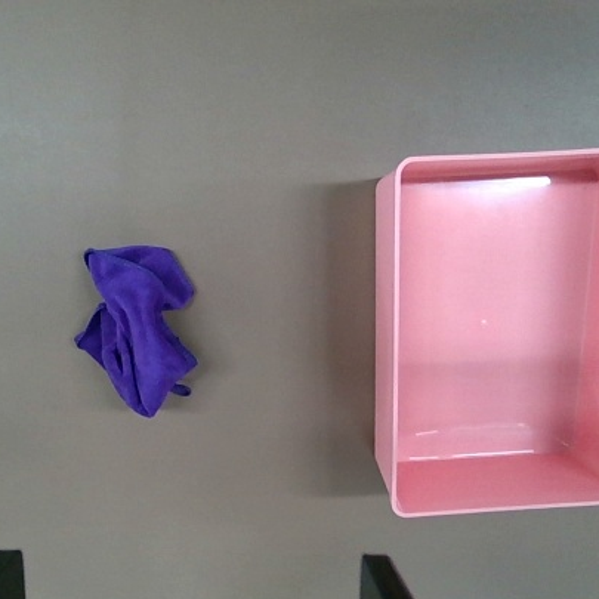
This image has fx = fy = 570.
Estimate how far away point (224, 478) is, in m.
0.63
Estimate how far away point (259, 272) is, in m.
0.58
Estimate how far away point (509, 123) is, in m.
0.55
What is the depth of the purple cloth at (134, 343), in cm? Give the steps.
Actual span ≈ 16.1 cm
Edge pixels: (129, 247), (139, 413)
Span in pixels = √((139 − 129)² + (413 − 247)²) = 166 px
Distance from the camera = focal length × actual span ÷ span in pixels = 570 × 16.1 ÷ 166 = 55.3 cm
